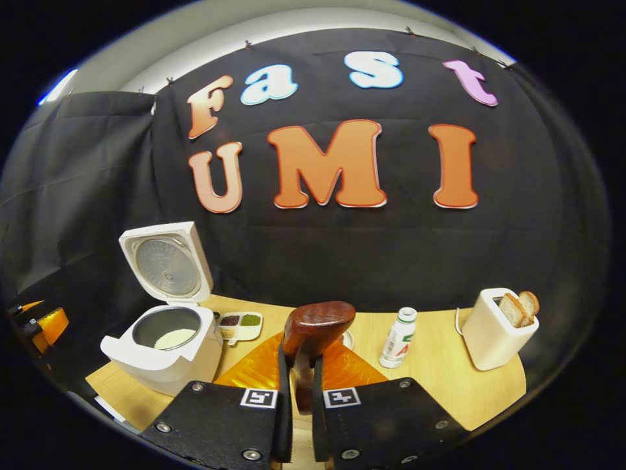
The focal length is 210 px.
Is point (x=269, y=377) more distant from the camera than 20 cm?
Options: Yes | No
No
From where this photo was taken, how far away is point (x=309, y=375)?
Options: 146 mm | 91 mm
91 mm
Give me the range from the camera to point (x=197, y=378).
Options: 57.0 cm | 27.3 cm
27.3 cm
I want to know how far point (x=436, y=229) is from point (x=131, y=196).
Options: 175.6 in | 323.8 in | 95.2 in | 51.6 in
51.6 in
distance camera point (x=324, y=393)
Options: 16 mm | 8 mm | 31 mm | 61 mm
61 mm
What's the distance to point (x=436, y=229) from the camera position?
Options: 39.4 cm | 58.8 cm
58.8 cm
